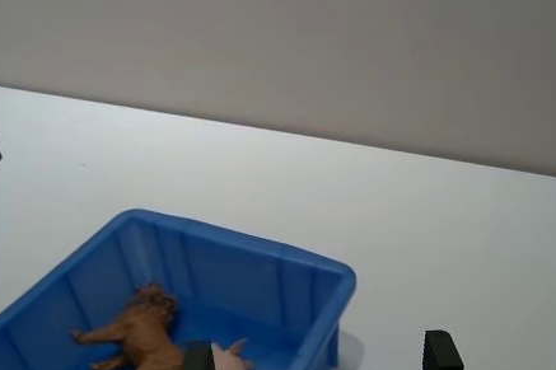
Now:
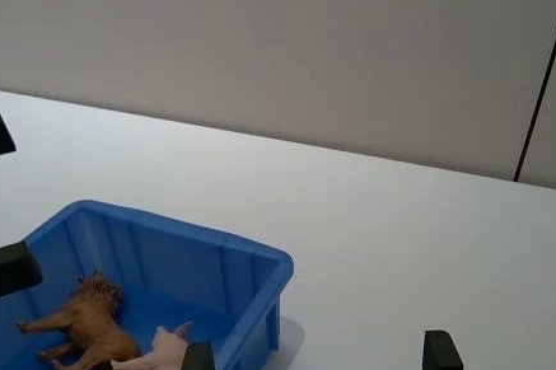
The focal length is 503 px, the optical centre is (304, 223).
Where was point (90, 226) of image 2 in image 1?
[142, 237]
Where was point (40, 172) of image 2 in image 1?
[85, 176]
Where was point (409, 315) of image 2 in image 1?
[475, 329]
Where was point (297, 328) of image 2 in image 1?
[356, 344]
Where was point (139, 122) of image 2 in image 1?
[181, 123]
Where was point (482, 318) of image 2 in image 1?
[555, 332]
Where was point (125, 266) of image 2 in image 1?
[175, 276]
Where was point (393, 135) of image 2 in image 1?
[447, 132]
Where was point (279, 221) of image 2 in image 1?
[330, 226]
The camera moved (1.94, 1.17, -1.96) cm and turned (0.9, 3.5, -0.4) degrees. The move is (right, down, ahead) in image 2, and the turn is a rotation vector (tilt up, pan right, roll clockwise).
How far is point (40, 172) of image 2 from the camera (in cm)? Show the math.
Same point in image 1: (85, 176)
Lens distortion: small
Without the rotation = (85, 176) rotated by (-0.9, -3.5, 0.4) degrees = (48, 181)
Disparity in y = 181 - 172 = 9 px, too small to triangulate
Depth by eye: about 54.0 cm
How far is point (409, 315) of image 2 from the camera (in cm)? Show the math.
Same point in image 1: (475, 329)
Lens distortion: small
Without the rotation = (475, 329) rotated by (-0.9, -3.5, 0.4) degrees = (441, 336)
Disparity in x = 441 - 409 = 32 px
Pixels from centre = 441 - 304 = 137 px
Depth = (focal length * move right - pixels from centre * move ahead) / disparity = (503 * 1.94 - 137 * (-1.96)) / 32 = (975.82 - (-268.52)) / 32 = 1244.34 / 32 = 38.9 cm
